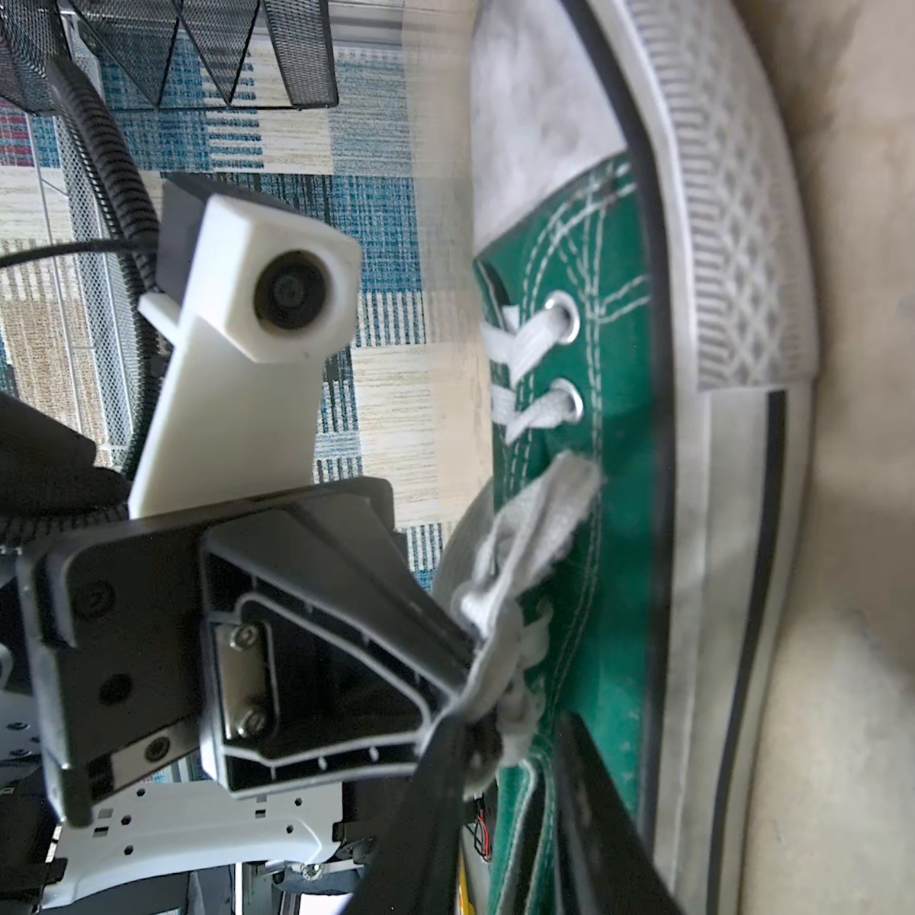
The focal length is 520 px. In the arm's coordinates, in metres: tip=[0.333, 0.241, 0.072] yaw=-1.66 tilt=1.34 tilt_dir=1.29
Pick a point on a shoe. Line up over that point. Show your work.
Shoe: at (641, 236)
Spot straight below the gripper: (653, 713)
Offset right in the picture ≈ -0.006 m
Offset up in the picture ≈ 0.083 m
Picture right, in the arm's axes = (cos(yaw), sin(yaw)) = (cos(-1.66), sin(-1.66)) = (-0.089, -0.996)
Picture up, in the arm's axes = (-sin(yaw), cos(yaw)) = (0.996, -0.089)
Move = offset right · picture right + offset up · picture up = -0.006 · (-0.089, -0.996) + 0.083 · (0.996, -0.089) = (0.083, -0.001) m
Goal = tip + move = (0.333, 0.241) + (0.083, -0.001) = (0.416, 0.240) m
Distance to move = √(0.083² + (-0.001)²) = 0.083 m
Lined up already (within 0.02 m)? 0.083 ≥ 0.02, so no
